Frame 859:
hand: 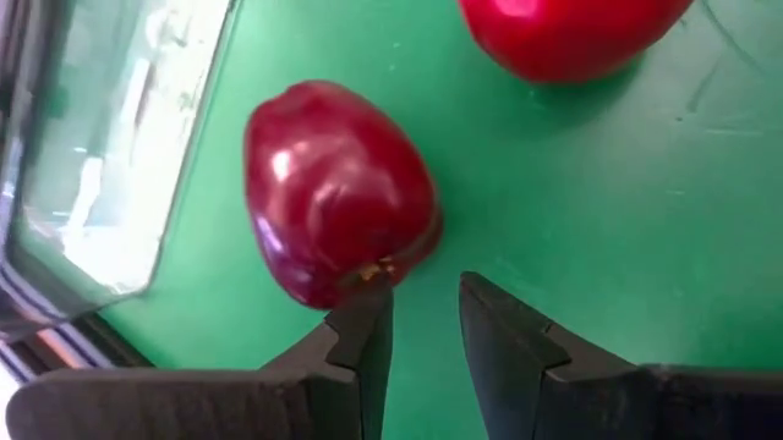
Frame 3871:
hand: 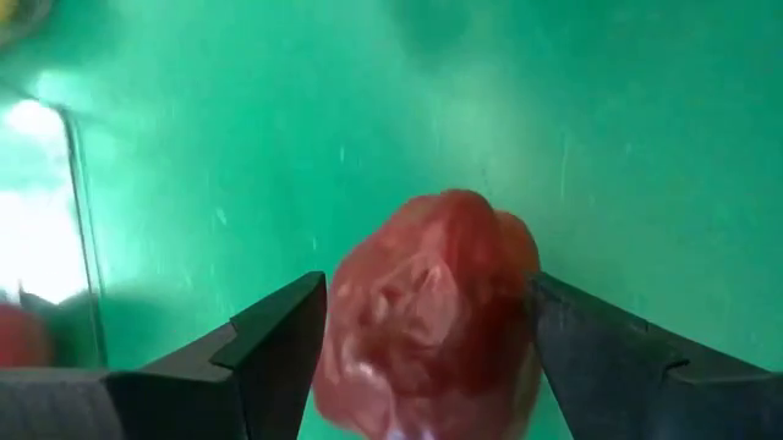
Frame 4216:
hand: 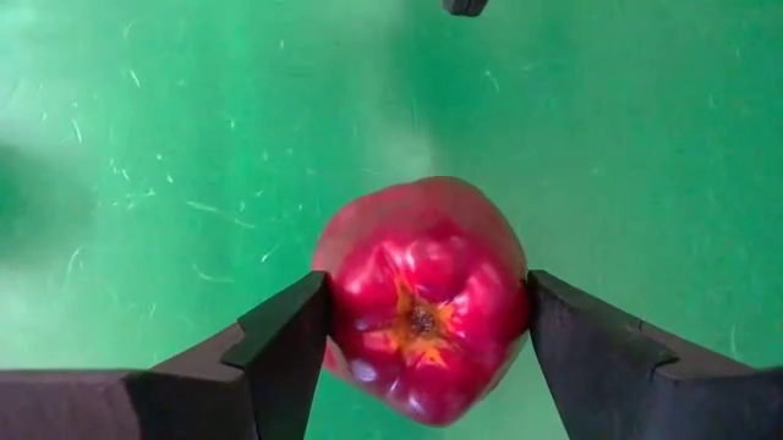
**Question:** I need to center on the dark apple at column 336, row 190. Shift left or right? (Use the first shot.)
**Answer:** left

